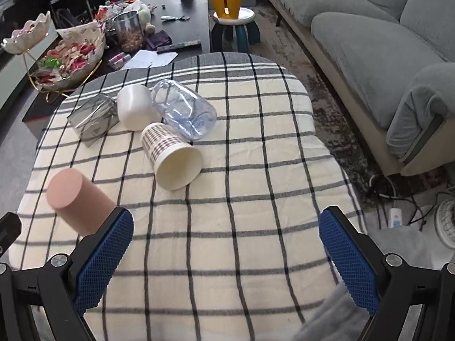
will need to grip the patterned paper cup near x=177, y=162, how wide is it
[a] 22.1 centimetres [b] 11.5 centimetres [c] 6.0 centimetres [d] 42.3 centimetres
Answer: c
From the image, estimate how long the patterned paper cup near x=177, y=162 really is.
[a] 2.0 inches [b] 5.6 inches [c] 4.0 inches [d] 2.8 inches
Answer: c
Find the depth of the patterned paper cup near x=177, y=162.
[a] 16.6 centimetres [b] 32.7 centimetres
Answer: b
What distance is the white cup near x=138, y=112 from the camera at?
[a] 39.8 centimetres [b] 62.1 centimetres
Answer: a
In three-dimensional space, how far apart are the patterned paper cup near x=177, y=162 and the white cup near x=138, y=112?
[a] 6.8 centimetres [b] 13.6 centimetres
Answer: b
